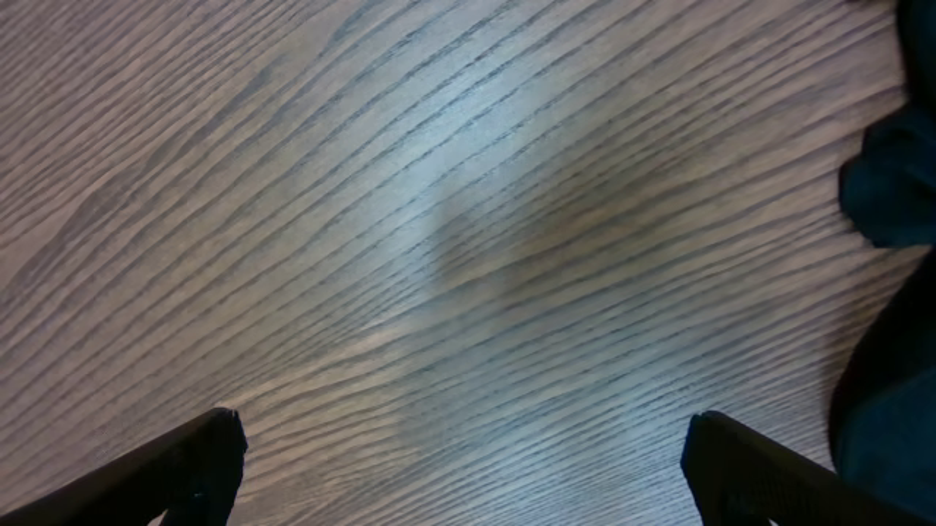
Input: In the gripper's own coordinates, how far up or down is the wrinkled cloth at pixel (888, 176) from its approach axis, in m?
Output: up: 0.027 metres
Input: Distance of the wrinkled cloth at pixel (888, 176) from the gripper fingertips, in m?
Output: 0.193 metres
